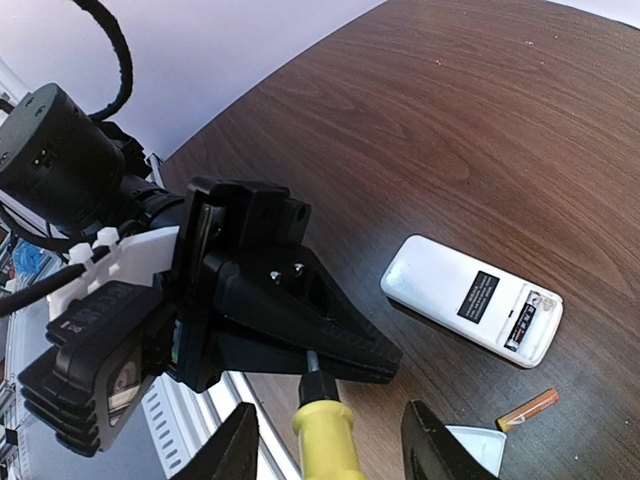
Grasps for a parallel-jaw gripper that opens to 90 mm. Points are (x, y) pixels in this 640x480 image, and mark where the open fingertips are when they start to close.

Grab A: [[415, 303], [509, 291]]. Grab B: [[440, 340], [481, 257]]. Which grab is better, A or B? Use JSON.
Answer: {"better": "B", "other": "too_narrow"}

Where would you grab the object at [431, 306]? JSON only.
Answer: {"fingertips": [[445, 346], [492, 259]]}

